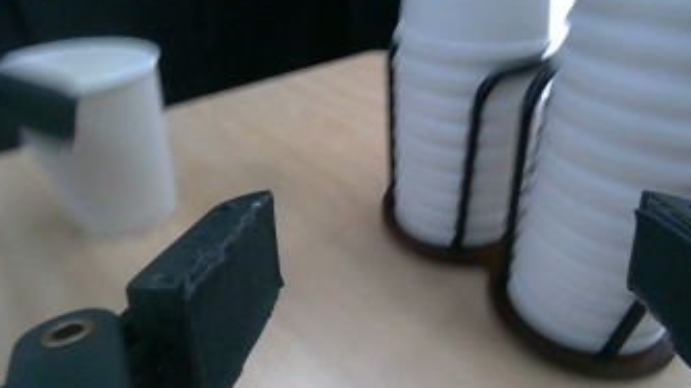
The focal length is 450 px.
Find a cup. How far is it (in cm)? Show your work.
Pixel: (108, 171)
Opposite edges: (75, 41), (98, 232)
Apparent size = √((98 − 75)² + (232 − 41)²) = 192 px
True size ≈ 12.5 cm
Distance from the camera = focal length × true size / apparent size = 450 × 12.5 / 192 = 29.3 cm
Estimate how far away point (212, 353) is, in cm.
6.9
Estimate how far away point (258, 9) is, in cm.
120.0
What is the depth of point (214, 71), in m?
1.201
